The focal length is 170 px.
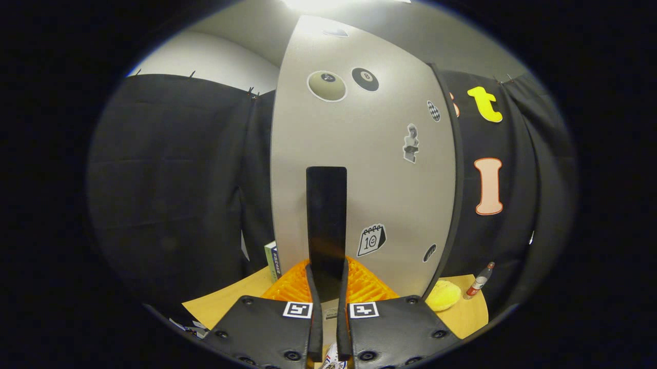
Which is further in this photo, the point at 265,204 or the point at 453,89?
the point at 265,204

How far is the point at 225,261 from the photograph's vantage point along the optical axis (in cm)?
89.1

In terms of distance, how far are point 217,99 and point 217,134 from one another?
34.5 centimetres

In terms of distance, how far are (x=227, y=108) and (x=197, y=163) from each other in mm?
517

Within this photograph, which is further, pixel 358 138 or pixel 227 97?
pixel 227 97

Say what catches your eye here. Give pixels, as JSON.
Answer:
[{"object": "yellow sponge", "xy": [444, 295]}, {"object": "orange ribbed mat", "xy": [367, 284]}, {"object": "small red-and-white bottle", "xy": [479, 281]}, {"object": "shoe cabinet door", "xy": [379, 168]}, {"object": "black vertical handle", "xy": [326, 205]}, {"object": "green-and-white box", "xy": [272, 261]}]

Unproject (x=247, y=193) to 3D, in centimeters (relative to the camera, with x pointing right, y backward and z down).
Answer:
(-57.9, -103.5, 1.7)

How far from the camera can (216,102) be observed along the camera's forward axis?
2.726 feet

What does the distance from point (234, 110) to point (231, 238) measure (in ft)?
3.499

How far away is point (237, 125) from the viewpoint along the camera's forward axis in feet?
3.275

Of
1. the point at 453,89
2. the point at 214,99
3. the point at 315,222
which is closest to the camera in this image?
the point at 315,222

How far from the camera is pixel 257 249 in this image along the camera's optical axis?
102.1 cm

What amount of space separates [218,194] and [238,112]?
0.715 m

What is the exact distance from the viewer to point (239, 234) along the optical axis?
1013mm

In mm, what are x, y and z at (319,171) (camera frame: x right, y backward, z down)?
(-9, -117, -16)

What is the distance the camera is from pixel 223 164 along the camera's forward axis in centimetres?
94.2

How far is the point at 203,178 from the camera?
2.728 feet

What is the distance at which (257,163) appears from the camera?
3.285ft
